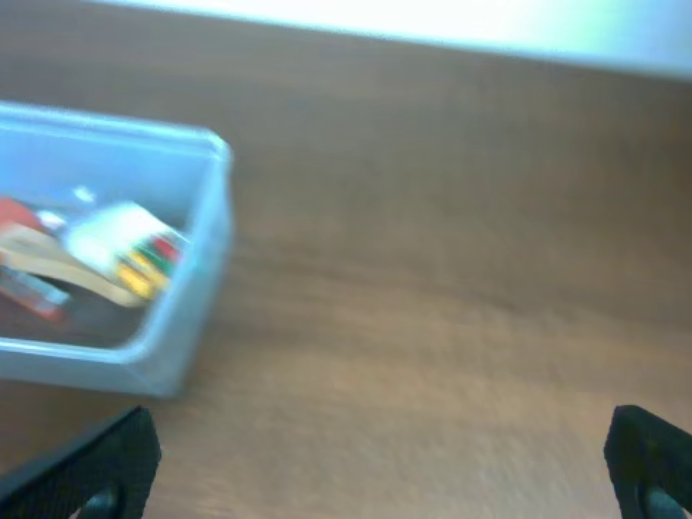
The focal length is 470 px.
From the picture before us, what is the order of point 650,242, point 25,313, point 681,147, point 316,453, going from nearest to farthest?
point 316,453, point 25,313, point 650,242, point 681,147

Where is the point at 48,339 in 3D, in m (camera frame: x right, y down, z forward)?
(-0.227, 0.061, 0.371)

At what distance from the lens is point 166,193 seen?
0.41 m

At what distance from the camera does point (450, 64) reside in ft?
2.03

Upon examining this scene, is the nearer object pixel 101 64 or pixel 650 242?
pixel 650 242

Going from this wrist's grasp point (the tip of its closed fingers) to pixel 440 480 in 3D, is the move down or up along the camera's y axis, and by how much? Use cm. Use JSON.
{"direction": "down", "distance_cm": 11.9}

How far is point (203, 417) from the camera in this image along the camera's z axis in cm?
34.1

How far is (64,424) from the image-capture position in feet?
1.10

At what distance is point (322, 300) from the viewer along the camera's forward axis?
0.40 meters

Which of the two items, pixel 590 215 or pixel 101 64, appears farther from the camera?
pixel 101 64

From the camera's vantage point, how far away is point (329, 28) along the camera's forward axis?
65.2 centimetres

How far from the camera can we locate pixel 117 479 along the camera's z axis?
3.32 inches

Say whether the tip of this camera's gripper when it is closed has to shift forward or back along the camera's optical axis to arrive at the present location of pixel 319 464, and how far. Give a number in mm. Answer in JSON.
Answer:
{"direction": "forward", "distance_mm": 230}

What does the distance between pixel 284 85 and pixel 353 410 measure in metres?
0.40

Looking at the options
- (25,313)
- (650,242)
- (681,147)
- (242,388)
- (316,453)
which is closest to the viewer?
(316,453)

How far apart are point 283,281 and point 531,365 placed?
0.714ft

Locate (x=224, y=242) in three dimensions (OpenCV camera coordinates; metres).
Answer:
(-0.104, -0.014, 0.412)

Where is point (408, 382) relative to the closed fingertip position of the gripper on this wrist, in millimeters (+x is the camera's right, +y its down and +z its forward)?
(43, 61, 265)

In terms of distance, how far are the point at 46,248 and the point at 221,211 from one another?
141 millimetres

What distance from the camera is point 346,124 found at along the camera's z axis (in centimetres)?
53.4

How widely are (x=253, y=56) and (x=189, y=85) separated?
0.308ft

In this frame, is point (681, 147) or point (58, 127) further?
point (681, 147)

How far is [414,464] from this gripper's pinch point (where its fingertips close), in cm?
25.9

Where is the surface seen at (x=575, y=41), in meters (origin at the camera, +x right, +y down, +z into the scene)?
(0.320, -0.304, 0.625)

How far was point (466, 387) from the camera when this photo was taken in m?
0.36

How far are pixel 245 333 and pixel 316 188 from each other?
6.67 inches

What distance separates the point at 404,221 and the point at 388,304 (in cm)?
9.5
